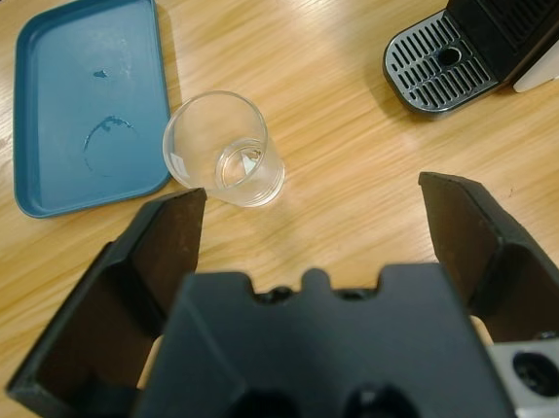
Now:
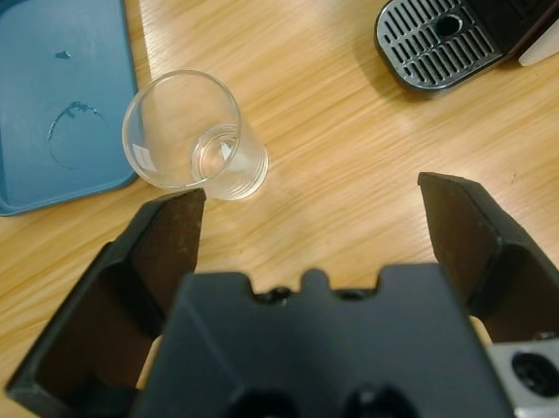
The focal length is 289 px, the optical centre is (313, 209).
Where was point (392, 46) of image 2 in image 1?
[399, 73]
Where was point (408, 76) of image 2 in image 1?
[413, 100]
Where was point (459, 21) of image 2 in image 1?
[458, 53]
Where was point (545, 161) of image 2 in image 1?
[539, 178]
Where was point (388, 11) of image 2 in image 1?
[395, 43]
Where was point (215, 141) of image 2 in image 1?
[238, 153]
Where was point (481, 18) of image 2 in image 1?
[479, 51]
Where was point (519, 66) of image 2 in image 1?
[514, 92]
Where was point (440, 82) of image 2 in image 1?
[442, 105]
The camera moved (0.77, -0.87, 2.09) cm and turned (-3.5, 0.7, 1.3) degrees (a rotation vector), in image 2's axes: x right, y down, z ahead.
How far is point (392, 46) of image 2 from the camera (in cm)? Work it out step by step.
In image 1: (399, 73)
Lens distortion: small
With the camera's turn undone = (399, 73) rotated by (3.5, -0.7, -1.3) degrees = (394, 49)
Parallax in y = 49 - 46 = 3 px, too small to triangulate
Estimated depth ~ 22.1 cm
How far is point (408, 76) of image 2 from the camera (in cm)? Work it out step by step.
In image 1: (413, 100)
Lens distortion: small
With the camera's turn undone = (413, 100) rotated by (3.5, -0.7, -1.3) degrees = (409, 78)
Parallax in y = 78 - 76 = 2 px, too small to triangulate
Estimated depth ~ 21.8 cm
